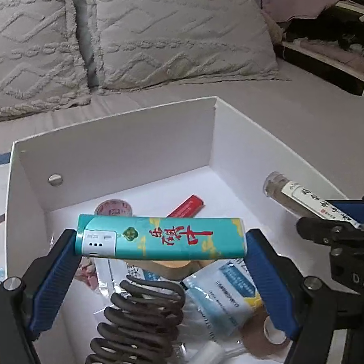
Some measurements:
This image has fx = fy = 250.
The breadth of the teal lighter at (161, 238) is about 0.02 m.
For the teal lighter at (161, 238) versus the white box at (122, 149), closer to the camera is the teal lighter.
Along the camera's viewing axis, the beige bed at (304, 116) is 0.56 m out.
